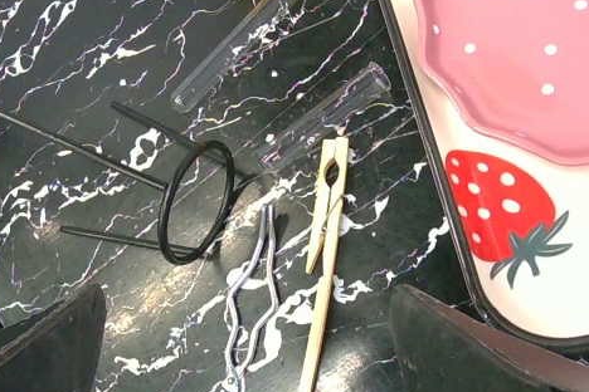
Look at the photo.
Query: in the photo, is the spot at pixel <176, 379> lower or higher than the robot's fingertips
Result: The spot at pixel <176, 379> is lower in the photo.
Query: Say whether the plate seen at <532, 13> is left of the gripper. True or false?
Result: false
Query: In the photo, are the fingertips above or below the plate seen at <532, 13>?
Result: In the photo, the fingertips are below the plate seen at <532, 13>.
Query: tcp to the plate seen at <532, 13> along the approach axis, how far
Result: Close to 21.1 cm.
